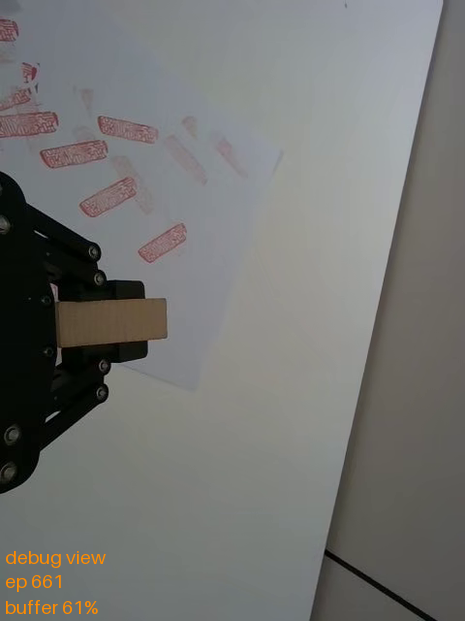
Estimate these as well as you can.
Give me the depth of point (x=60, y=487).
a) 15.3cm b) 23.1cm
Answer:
b
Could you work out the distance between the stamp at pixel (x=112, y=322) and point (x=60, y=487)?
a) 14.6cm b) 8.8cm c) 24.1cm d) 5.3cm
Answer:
a
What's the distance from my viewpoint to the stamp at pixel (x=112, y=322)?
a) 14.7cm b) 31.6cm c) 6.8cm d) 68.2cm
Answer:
a
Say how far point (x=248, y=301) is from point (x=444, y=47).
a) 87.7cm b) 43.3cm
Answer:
b
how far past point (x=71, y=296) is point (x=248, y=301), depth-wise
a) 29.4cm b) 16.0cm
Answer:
b
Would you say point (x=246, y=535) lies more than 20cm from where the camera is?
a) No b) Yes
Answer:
b
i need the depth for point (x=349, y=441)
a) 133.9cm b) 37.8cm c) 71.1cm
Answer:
b
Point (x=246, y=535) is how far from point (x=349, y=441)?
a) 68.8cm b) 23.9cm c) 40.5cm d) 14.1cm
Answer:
d
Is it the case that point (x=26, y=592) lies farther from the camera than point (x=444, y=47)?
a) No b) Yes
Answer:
a
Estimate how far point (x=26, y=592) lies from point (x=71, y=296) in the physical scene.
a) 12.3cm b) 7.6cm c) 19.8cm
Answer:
c
